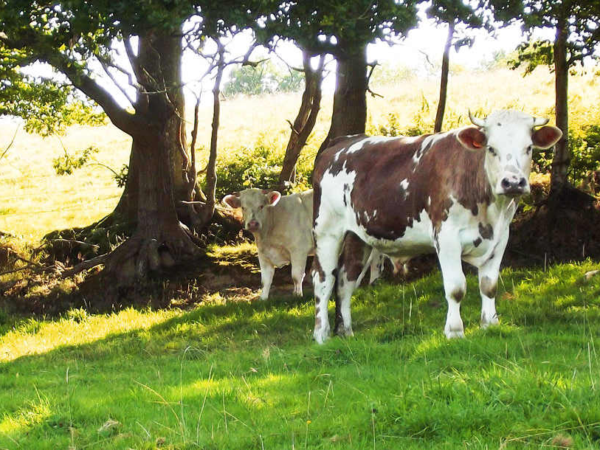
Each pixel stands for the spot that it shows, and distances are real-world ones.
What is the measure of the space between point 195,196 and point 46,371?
32.5ft

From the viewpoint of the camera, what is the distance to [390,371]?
776 cm

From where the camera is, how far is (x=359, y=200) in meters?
10.7

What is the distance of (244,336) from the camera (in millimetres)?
11239

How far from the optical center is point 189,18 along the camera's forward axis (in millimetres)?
12284

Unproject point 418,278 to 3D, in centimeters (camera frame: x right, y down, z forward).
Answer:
(162, 74, 1524)

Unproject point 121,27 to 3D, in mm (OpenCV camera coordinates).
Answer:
(-1959, -2165, 11893)

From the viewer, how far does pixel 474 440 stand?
5.58 metres

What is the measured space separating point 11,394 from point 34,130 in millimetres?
10688

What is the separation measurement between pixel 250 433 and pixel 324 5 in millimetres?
6569

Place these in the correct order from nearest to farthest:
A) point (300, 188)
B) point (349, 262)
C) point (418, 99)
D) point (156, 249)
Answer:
point (349, 262), point (156, 249), point (300, 188), point (418, 99)

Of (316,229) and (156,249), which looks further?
(156,249)

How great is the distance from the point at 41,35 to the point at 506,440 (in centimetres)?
856

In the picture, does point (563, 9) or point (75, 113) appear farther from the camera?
point (75, 113)

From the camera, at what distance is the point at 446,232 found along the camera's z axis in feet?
31.8

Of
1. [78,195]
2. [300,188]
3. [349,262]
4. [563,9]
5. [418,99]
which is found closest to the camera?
[349,262]

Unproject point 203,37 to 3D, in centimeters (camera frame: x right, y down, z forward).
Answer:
(-114, -222, 1287)

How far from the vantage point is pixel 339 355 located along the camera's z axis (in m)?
8.62

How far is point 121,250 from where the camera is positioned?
16.9 m

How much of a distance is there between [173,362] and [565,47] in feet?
29.0

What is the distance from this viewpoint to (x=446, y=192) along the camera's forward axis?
32.0ft

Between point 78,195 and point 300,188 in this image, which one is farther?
point 78,195

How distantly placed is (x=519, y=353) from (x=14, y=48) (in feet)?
27.0
